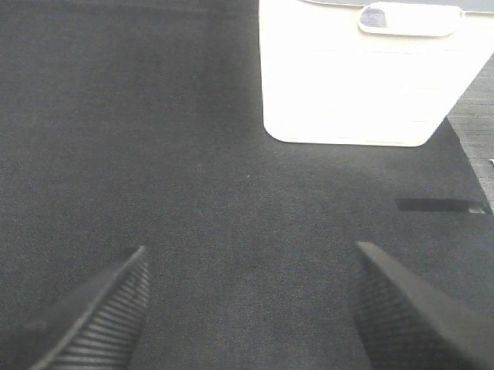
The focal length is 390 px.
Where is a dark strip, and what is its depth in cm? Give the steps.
Pixel: (439, 206)
Opposite edges: (397, 204), (486, 207)
Size in the image = sqrt((486 - 397)^2 + (207 - 204)^2) = 89 px
Physical size: about 10.1 cm
Distance from the camera = focal length * physical size / size in the image = 390 * 10.1 / 89 = 44.3 cm
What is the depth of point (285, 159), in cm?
46.6
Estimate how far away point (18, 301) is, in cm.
34.5
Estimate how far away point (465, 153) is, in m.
0.489
